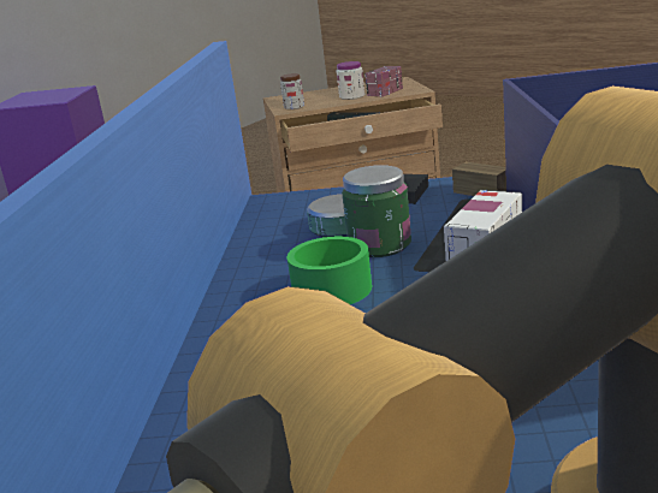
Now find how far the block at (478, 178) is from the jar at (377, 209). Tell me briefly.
Estimated: 24 cm.
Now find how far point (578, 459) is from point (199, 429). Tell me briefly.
Estimated: 31 cm.
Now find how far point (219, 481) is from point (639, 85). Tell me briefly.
Estimated: 93 cm.
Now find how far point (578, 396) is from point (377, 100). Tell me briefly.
Estimated: 204 cm.
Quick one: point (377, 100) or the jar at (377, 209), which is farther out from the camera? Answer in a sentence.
It would be point (377, 100).
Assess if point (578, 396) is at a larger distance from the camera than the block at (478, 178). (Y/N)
N.
